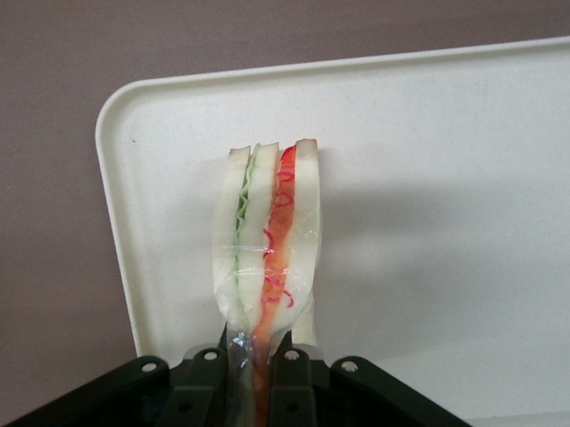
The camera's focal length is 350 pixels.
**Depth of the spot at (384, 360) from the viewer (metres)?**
The camera is 0.238 metres from the spot at (384, 360).

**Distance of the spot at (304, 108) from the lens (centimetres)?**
Close to 20.9 centimetres.

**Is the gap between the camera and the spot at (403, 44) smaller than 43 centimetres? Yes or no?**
Yes

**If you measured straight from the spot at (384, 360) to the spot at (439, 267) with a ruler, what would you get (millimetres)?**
About 75 millimetres apart.

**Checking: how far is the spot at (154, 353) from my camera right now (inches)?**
Its depth is about 9.3 inches.

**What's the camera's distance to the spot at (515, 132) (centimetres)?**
That's 21.2 centimetres.

